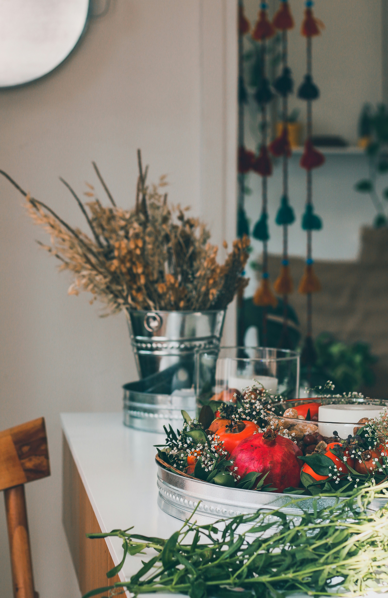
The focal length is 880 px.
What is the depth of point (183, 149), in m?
2.121
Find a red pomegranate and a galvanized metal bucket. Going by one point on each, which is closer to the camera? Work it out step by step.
Red pomegranate: at (269, 459), depth: about 107.7 cm
Galvanized metal bucket: at (172, 336), depth: about 162.0 cm
Compare the depths: 107.7 < 162.0
Answer: red pomegranate
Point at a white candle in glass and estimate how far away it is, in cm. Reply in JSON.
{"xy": [344, 417], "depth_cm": 118.8}
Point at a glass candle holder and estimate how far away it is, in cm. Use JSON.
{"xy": [246, 372], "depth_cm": 144.3}
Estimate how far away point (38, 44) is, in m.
1.970
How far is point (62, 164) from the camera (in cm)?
202.6
